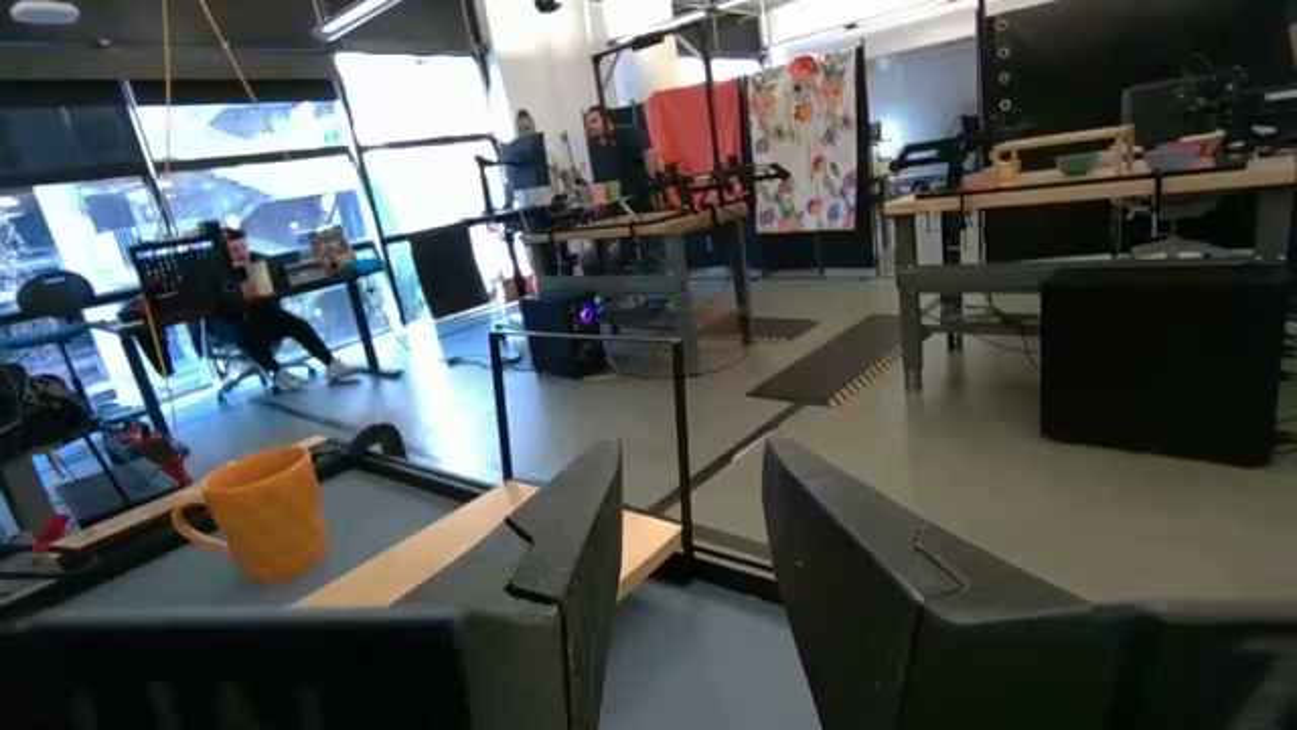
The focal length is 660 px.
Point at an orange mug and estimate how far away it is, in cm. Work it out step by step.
Pixel: (264, 489)
Opposite edges: (232, 462), (272, 581)
Apparent size = √((272 - 232)² + (581 - 462)²) = 126 px
Physical size ≈ 10.9 cm
Depth = focal length × physical size / apparent size = 660 × 10.9 / 126 = 57.1 cm
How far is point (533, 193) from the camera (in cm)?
342.3
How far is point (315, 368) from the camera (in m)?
3.623
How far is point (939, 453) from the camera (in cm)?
228.1
